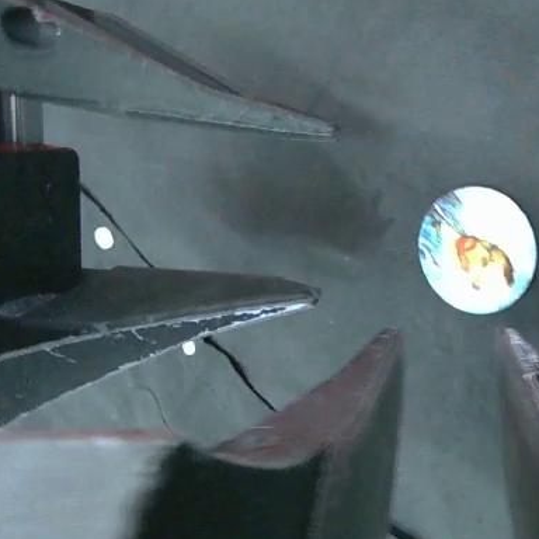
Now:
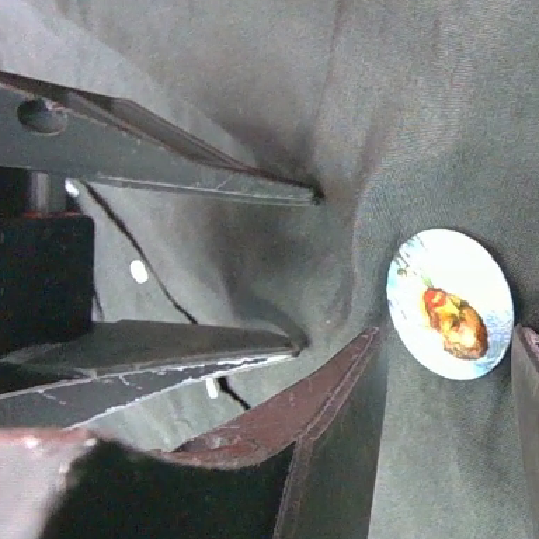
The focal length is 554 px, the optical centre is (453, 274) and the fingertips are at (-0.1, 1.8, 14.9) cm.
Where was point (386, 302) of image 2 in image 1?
[417, 251]
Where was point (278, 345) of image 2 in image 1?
[296, 293]
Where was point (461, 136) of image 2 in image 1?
[495, 98]
